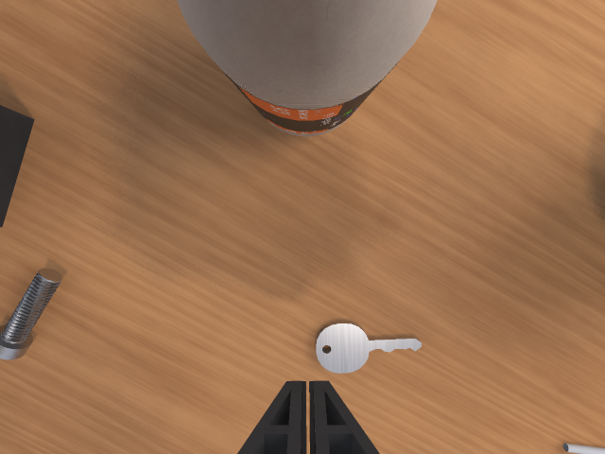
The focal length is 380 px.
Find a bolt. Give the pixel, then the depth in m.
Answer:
(27, 314), 0.163 m

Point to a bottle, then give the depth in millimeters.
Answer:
[306, 52], 58 millimeters

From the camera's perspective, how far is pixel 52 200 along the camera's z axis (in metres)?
0.166

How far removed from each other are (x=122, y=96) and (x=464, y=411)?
208 millimetres

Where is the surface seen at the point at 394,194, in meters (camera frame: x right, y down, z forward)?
(0.040, -0.014, 0.164)

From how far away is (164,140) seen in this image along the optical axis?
0.530 feet

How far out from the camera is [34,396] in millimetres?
181

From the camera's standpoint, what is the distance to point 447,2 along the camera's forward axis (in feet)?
0.499

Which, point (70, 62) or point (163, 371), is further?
point (163, 371)

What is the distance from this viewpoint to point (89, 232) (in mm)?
168

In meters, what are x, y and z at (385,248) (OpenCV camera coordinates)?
(0.036, 0.009, 0.168)

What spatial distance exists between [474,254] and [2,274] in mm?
211

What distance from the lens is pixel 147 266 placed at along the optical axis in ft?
0.559

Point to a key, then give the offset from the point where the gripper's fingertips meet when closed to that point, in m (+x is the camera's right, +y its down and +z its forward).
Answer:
(354, 345), offset (0.022, 0.001, 0.062)

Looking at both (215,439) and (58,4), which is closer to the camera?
(58,4)

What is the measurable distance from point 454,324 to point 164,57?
0.170m

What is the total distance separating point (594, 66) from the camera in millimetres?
155

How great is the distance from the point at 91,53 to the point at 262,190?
0.089 metres

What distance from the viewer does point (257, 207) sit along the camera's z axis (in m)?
0.166
